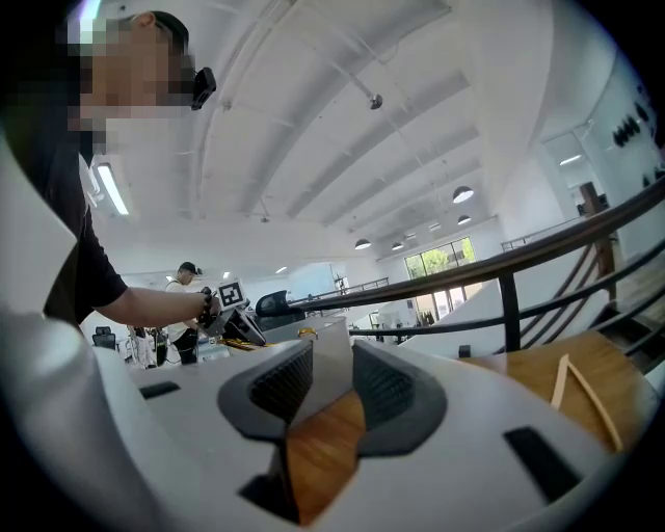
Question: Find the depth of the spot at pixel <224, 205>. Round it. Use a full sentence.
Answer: Relative to the camera, the spot at pixel <224, 205> sits at a depth of 3.4 m.

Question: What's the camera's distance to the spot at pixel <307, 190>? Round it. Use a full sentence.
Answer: The spot at pixel <307, 190> has a depth from the camera of 4.1 m.

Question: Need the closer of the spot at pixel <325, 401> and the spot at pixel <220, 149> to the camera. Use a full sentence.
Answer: Checking the spot at pixel <325, 401> against the spot at pixel <220, 149>, the one with less depth is the spot at pixel <325, 401>.

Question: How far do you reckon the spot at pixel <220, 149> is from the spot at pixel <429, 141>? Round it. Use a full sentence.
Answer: Measured in 3D, the distance from the spot at pixel <220, 149> to the spot at pixel <429, 141> is 4.4 m.

